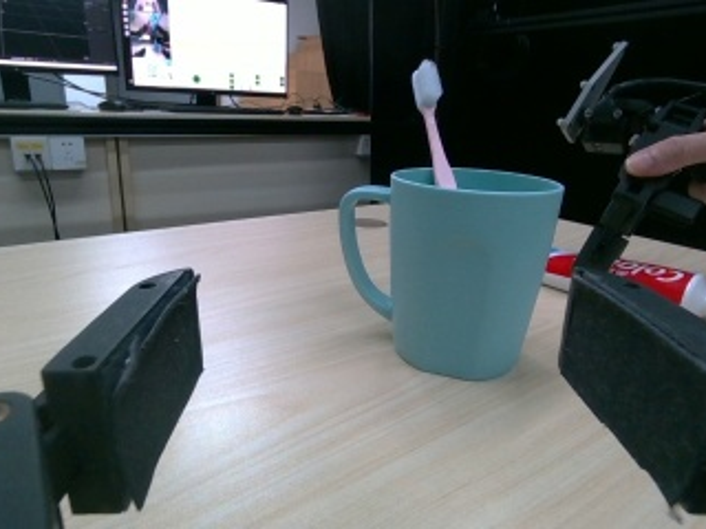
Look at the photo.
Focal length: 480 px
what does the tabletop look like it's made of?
light wood or wood laminate
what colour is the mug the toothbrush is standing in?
the mug is a light teal colour.
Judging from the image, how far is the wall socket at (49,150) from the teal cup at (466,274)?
They're about 135.5cm apart.
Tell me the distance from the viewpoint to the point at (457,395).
Roughly 24.1cm.
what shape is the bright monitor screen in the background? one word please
rectangular
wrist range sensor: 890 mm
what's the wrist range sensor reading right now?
890 mm
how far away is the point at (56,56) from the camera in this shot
The camera is 149.3cm from the point at (56,56).
